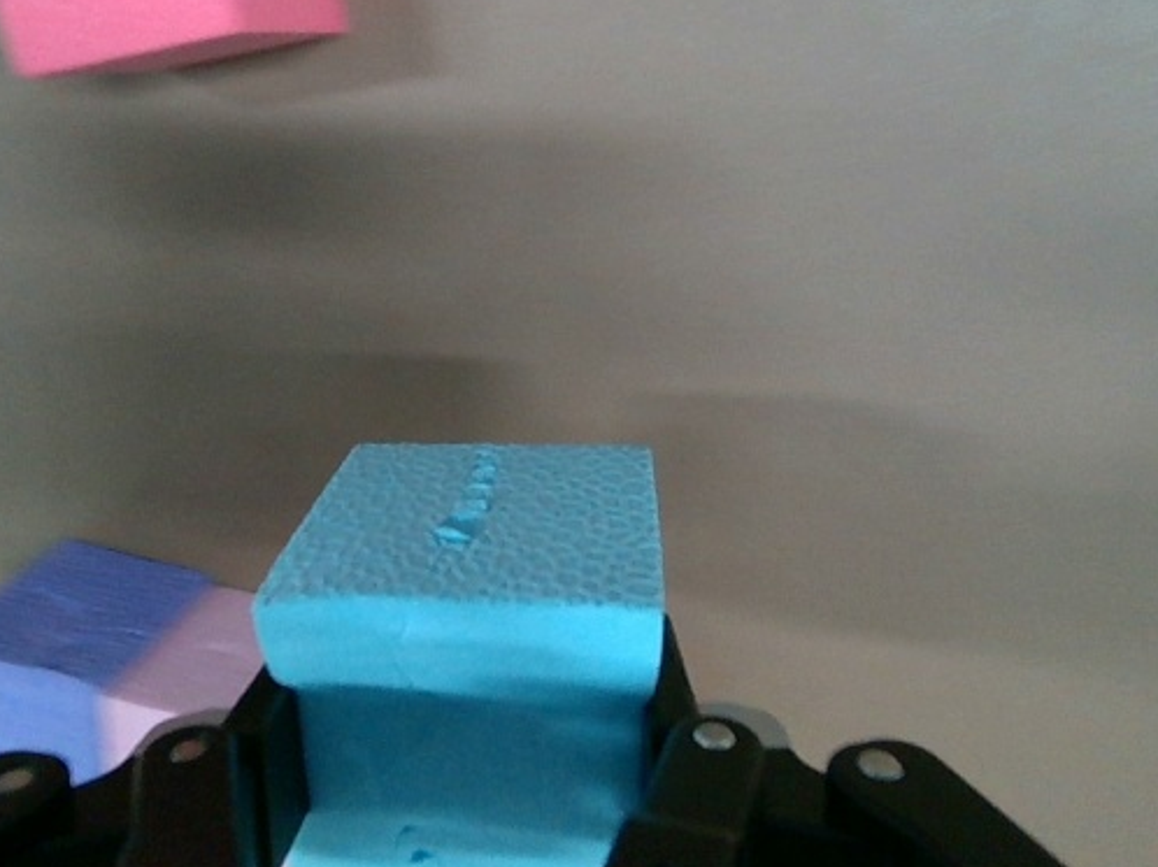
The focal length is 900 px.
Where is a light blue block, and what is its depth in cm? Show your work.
Position in the image: (459, 612)
Edge pixels: (268, 662), (659, 662)
Apparent size = 659 − 268 = 391 px
Physical size ≈ 5.5 cm
Distance = focal length × physical size / apparent size = 900 × 5.5 / 391 = 12.7 cm
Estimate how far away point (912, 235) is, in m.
0.234
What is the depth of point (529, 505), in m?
0.153
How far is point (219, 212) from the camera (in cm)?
27.5
